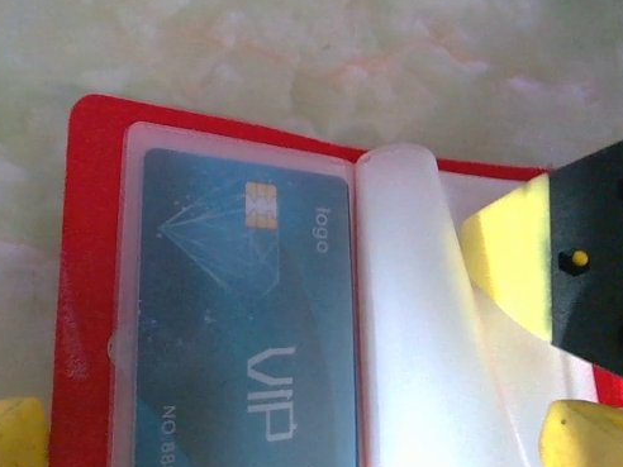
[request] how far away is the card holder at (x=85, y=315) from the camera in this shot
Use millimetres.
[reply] 95 mm.
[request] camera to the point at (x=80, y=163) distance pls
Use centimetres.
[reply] 10.0 cm.
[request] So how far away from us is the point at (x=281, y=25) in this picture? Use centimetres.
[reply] 14.8 cm.
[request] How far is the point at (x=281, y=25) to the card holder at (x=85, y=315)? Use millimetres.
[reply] 100 mm.
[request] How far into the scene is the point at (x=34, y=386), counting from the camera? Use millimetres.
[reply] 105 mm.
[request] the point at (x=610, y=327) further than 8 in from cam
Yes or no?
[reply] No.
